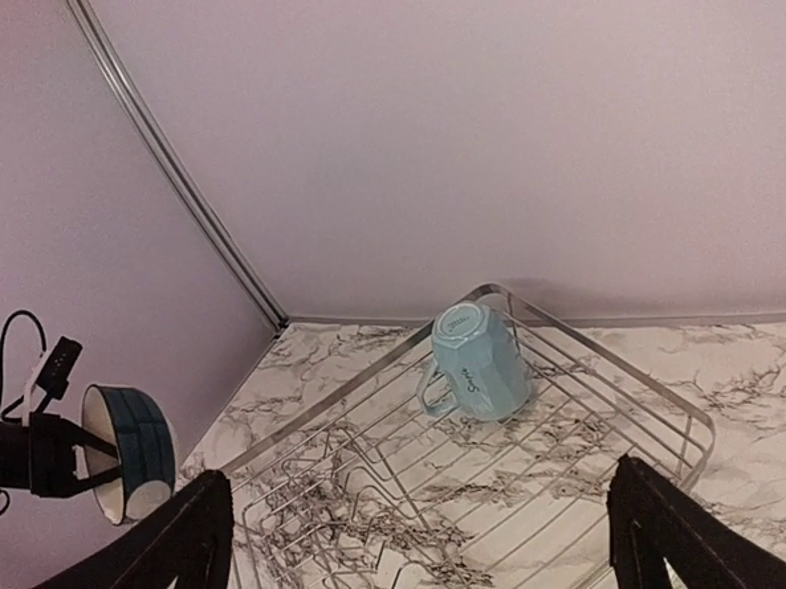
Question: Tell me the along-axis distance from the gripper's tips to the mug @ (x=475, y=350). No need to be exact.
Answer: about 11 inches

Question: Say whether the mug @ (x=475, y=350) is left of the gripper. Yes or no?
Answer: no

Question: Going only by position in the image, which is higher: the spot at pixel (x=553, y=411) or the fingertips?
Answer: the spot at pixel (x=553, y=411)

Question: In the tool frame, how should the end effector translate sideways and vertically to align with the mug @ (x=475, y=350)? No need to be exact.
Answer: right 2 inches, then down 6 inches

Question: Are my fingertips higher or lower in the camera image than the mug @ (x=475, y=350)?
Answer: lower

